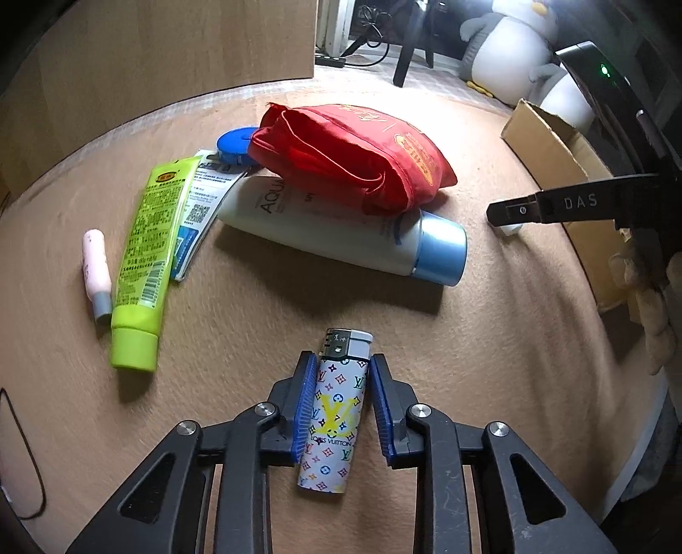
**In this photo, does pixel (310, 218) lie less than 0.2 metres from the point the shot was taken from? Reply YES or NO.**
YES

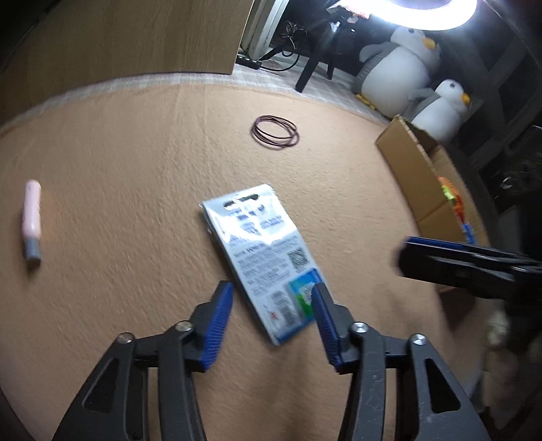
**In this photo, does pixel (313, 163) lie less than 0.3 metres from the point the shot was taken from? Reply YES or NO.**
YES

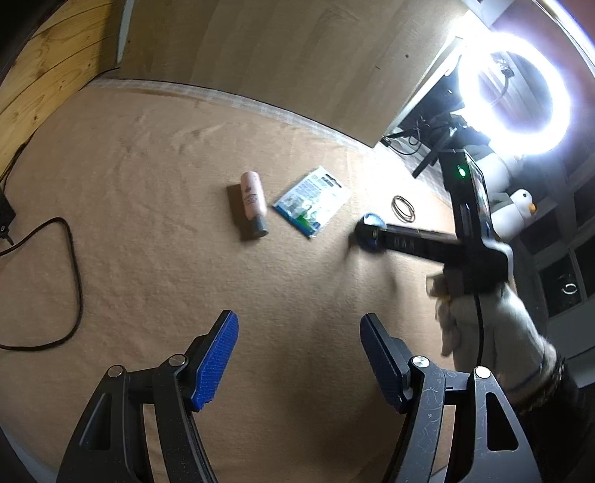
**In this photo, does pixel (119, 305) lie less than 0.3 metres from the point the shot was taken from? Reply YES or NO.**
YES

